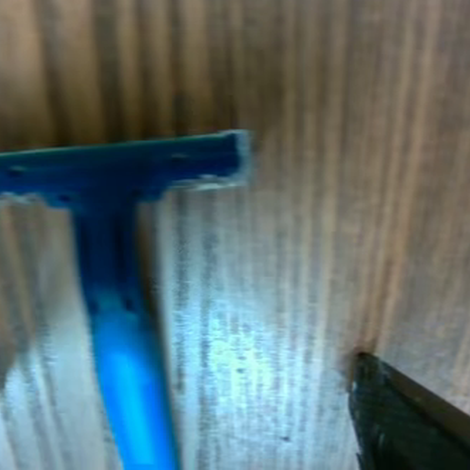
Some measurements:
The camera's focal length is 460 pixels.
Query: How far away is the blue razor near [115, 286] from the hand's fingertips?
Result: 1.5 in.
